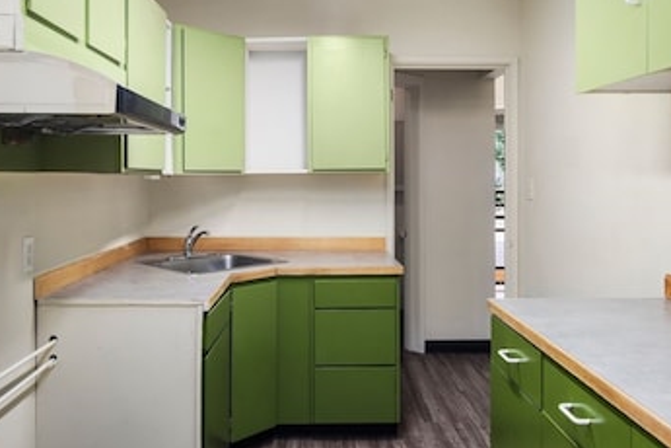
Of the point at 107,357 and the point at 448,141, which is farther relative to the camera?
the point at 448,141

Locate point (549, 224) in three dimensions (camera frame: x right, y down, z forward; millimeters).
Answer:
(1134, 9, 3453)

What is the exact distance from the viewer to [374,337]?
3234 millimetres

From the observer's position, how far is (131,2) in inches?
97.5

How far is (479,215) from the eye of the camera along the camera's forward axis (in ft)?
16.1

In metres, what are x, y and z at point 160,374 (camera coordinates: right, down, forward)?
(-0.63, 0.55, 2.28)

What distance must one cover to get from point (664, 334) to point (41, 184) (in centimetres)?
205

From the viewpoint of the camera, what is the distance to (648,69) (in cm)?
171

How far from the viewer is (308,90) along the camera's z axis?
11.6 feet

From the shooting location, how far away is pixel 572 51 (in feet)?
10.3

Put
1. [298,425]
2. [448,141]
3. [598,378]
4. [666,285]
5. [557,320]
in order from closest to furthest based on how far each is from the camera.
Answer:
[598,378], [557,320], [666,285], [298,425], [448,141]

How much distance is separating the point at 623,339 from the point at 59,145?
6.38 feet

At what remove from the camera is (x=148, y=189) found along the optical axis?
3.85 meters

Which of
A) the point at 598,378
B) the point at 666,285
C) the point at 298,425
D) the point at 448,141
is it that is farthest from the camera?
the point at 448,141

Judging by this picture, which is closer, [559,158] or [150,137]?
[150,137]

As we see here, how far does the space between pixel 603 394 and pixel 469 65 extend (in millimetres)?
3017

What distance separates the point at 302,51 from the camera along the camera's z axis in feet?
12.4

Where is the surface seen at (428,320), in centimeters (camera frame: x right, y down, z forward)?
(71, 74, 490)

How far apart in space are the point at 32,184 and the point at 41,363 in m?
0.64

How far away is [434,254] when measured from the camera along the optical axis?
4.89m

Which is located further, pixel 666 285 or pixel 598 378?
pixel 666 285

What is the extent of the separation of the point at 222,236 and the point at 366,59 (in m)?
1.34

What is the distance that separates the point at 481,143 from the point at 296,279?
7.61 ft
